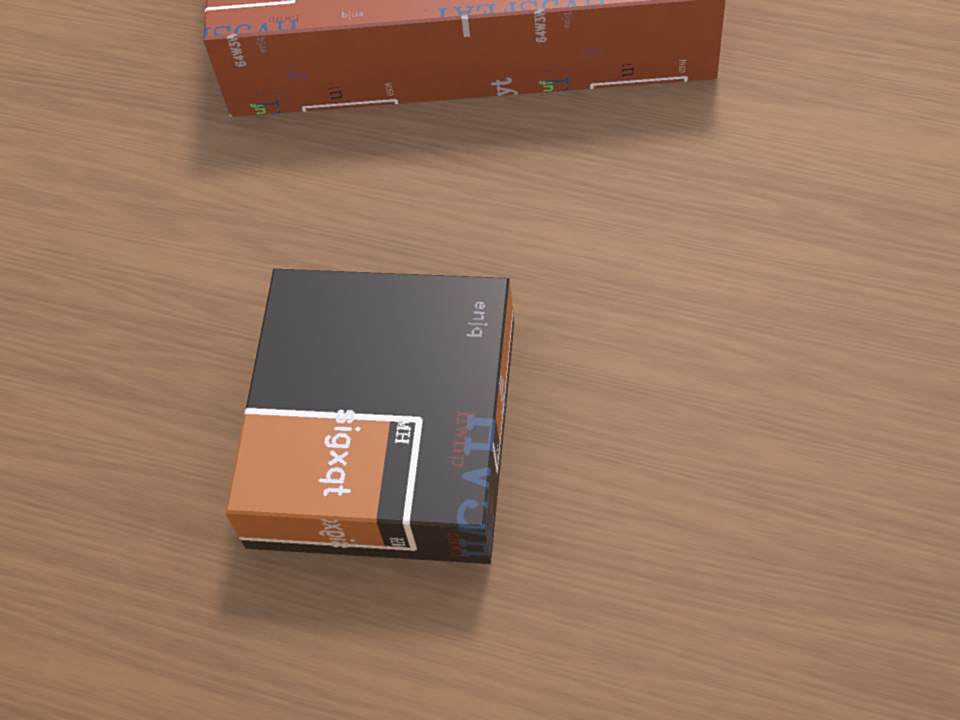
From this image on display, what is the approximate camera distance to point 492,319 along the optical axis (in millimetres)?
418

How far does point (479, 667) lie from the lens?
1.297 feet

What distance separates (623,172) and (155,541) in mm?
192

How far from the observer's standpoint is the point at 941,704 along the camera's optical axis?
381mm

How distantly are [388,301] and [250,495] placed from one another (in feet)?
0.235

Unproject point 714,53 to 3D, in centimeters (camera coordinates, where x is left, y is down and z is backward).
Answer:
(-7.9, -10.3, -47.9)

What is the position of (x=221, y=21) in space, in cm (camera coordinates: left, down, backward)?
(8.4, -11.0, -46.6)

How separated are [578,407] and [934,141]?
0.502ft

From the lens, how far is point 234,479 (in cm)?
39.8

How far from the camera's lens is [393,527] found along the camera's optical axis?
0.392 meters

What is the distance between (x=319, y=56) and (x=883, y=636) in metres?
0.254

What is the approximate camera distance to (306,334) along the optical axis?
0.420m

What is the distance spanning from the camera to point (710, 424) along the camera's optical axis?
0.427 m

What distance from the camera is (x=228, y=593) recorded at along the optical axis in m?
0.411

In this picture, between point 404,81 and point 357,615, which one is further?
point 404,81

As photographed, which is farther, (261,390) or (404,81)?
(404,81)

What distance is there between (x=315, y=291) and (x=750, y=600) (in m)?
0.155

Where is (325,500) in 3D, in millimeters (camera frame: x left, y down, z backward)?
(43, 39, -393)

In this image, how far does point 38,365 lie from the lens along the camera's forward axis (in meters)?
0.454

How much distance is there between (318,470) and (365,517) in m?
0.020
